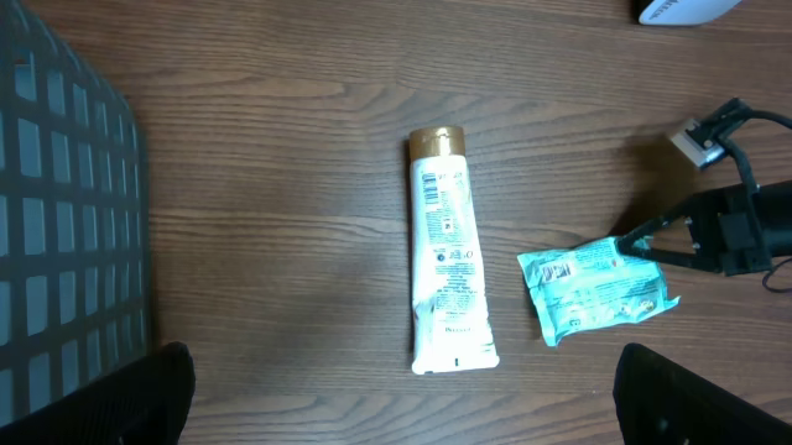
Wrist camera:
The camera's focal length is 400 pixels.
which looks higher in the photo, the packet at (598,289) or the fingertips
The packet at (598,289)
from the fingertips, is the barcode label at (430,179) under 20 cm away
No
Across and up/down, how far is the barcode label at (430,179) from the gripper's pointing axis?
Right by 2.7 cm, then down by 4.1 cm
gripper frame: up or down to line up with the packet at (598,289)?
Down
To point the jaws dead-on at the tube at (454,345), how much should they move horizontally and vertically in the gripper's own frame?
Right by 4.9 cm, then down by 17.1 cm
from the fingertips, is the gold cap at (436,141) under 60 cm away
Yes
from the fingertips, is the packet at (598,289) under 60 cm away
Yes
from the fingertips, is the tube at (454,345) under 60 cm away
Yes
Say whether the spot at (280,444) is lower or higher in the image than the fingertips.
Lower
